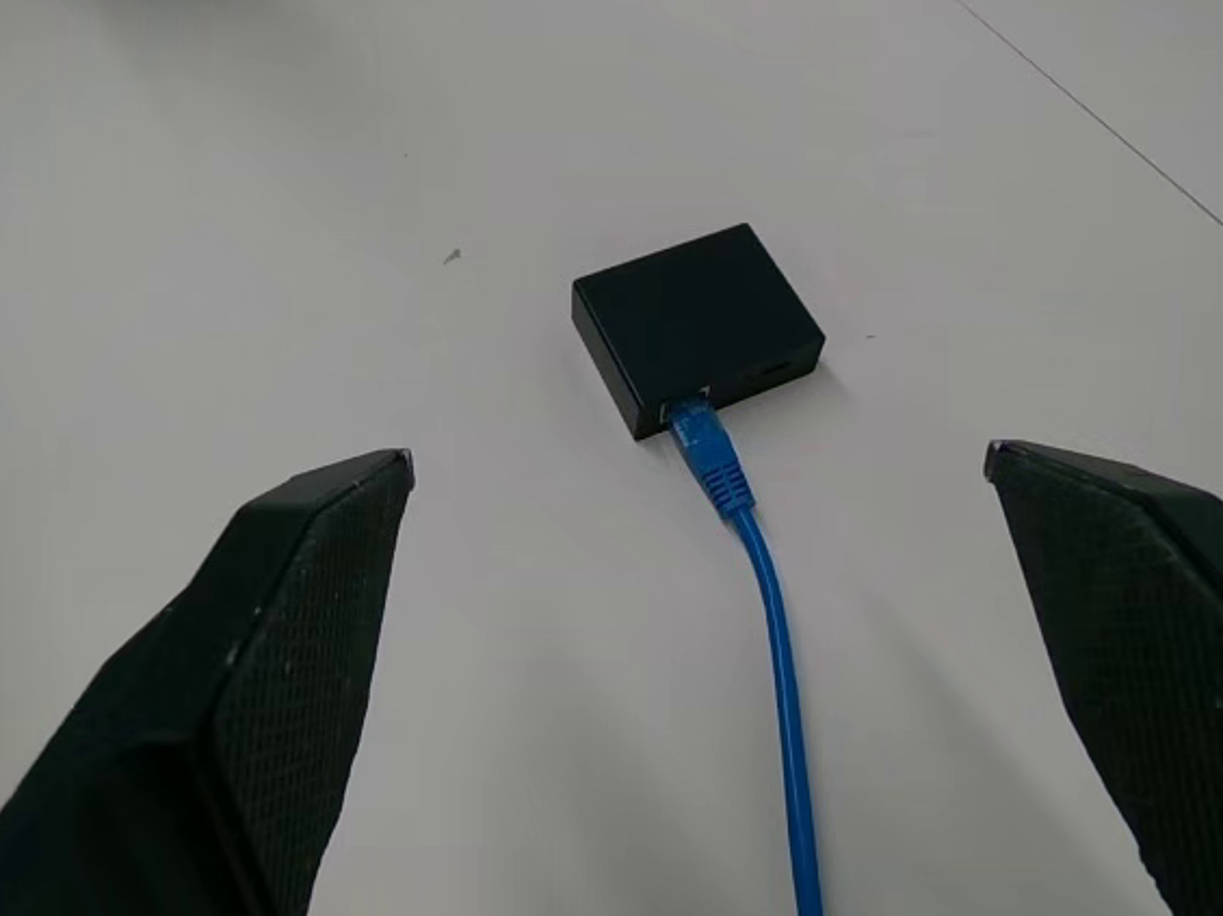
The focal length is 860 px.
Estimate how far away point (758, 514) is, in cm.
21.2
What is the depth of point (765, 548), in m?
0.204
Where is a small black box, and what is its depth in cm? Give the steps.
Position in the image: (698, 319)
Edges: (668, 249), (728, 404)
Size in the image = √((728 − 668)² + (404 − 249)²) = 166 px
True size ≈ 4.7 cm
Distance = focal length × true size ÷ size in the image = 860 × 4.7 ÷ 166 = 24.3 cm
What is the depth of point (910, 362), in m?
0.239
